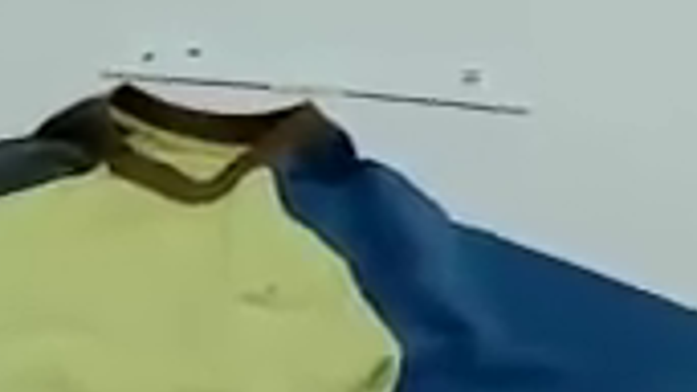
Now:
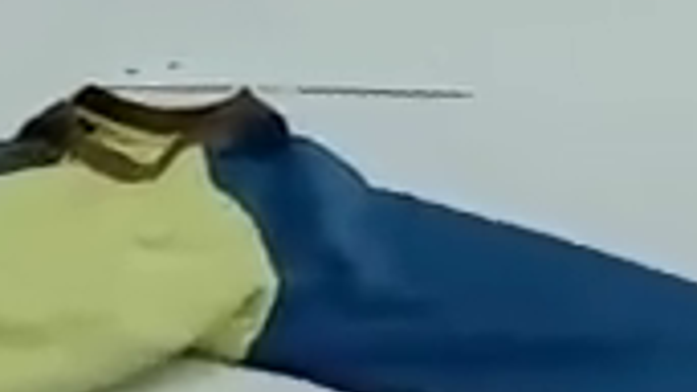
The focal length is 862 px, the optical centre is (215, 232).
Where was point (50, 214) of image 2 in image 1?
[99, 242]
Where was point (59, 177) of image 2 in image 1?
[93, 189]
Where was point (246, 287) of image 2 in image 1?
[372, 358]
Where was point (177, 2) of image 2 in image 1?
out of view
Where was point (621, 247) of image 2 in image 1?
out of view
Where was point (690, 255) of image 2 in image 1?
out of view
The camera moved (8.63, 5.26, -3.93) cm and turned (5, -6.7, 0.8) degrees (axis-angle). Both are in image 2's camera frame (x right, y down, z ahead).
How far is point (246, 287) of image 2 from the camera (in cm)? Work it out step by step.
Match in image 1: (372, 358)
Lens distortion: small
Without the rotation = (372, 358) rotated by (-5, 6.7, -0.8) degrees = (485, 438)
Shift in x = 485 - 246 = 239 px
Pixels from centre = 485 - 215 = 270 px
Depth = (focal length · move right - pixels from centre · move ahead) / shift = (862 · 8.63 - 270 · (-3.93)) / 239 = (7439.06 - (-1061.1)) / 239 = 8500.16 / 239 = 35.6 cm
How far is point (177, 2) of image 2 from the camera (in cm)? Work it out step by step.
Match in image 1: out of view, so can't triangulate
Depth ≈ 85.2 cm
